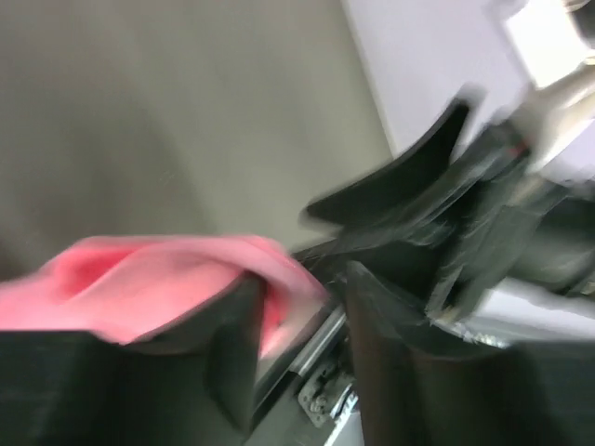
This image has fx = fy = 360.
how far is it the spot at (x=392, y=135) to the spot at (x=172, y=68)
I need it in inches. ~14.1 in
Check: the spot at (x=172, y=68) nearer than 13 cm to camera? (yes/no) no
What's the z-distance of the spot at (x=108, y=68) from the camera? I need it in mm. ~288 mm
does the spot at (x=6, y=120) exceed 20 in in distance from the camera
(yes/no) no
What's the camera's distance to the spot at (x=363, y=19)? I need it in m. ~0.513 m
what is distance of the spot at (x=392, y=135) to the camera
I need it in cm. ~57.0 cm
